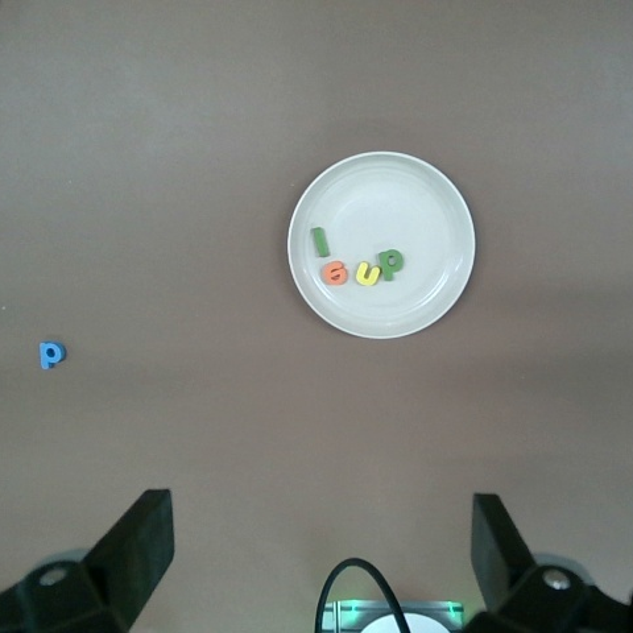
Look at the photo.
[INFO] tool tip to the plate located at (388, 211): 42.4 centimetres
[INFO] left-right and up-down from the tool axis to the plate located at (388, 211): 4.4 centimetres to the right and 12.9 centimetres up
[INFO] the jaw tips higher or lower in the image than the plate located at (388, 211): lower
